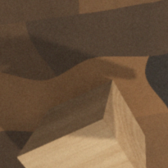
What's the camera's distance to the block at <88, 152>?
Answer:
0.144 metres.
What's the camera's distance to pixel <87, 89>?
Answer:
0.187 metres.
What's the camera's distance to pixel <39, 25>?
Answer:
0.175 metres.
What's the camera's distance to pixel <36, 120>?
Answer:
0.205 metres.
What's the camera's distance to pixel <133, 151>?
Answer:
0.154 metres.
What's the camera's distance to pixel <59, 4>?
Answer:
0.167 metres.
